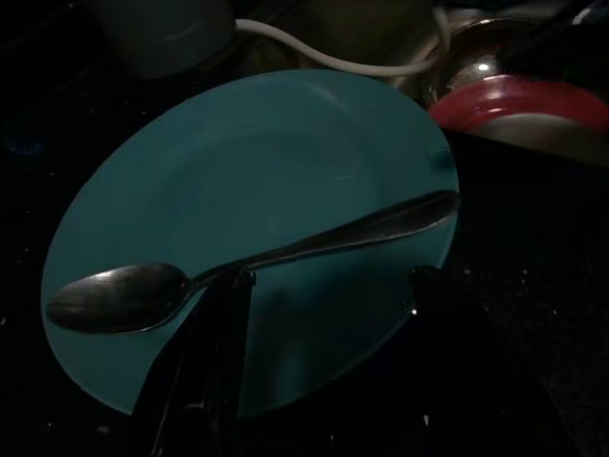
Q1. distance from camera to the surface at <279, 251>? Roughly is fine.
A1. approximately 20 cm

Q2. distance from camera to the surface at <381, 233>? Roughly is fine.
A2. approximately 19 cm

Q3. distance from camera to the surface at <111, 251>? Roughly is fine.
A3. approximately 24 cm

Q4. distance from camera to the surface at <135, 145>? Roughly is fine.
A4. approximately 29 cm

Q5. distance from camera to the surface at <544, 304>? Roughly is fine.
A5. approximately 16 cm

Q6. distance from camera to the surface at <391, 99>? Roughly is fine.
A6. approximately 24 cm

